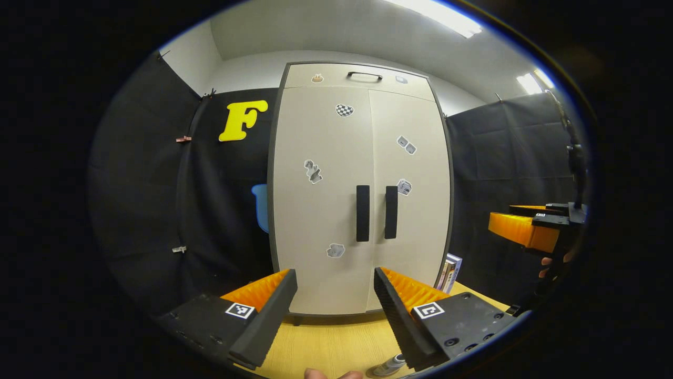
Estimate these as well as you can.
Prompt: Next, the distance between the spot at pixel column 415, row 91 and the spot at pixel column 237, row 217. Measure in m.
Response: 1.061 m

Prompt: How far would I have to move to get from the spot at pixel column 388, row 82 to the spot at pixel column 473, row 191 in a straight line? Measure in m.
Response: 0.950 m

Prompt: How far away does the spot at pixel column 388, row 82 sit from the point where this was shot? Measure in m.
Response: 0.429 m

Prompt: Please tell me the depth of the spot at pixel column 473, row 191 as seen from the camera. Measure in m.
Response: 0.847 m

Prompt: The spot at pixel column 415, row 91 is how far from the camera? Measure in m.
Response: 0.427 m

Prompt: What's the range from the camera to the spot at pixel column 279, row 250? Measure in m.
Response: 0.381 m

